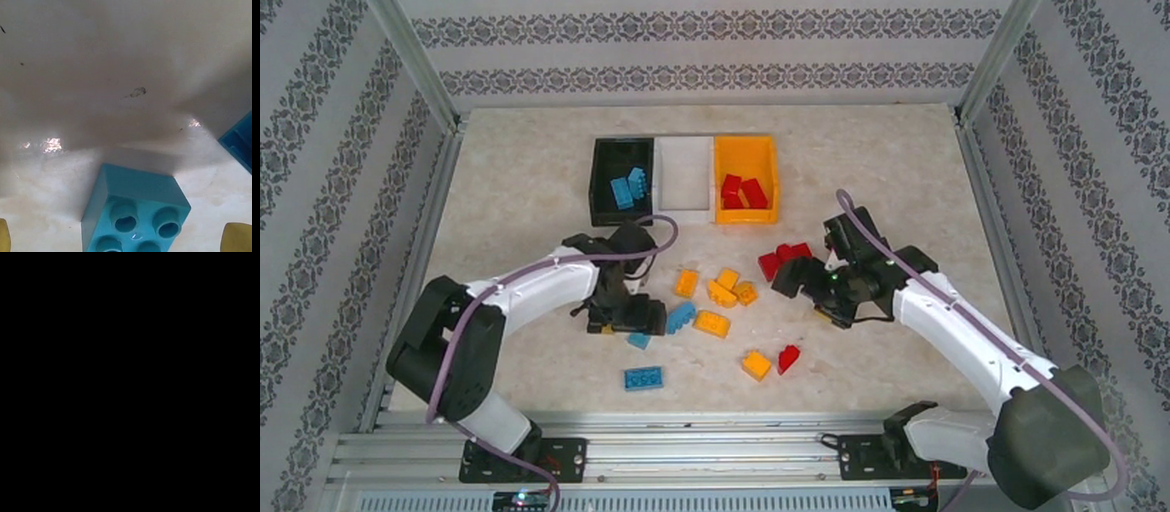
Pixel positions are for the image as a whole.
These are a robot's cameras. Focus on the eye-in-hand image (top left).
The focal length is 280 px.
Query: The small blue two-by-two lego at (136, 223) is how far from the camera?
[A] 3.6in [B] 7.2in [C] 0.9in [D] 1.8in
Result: [A]
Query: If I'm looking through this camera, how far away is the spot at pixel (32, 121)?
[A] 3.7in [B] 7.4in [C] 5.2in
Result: [A]
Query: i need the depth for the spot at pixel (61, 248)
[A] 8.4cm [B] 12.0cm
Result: [B]
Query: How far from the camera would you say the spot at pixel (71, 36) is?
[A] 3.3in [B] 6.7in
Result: [A]
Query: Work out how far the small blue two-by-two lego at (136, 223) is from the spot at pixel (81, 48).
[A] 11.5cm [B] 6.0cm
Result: [B]
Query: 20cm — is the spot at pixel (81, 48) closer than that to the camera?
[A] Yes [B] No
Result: [A]
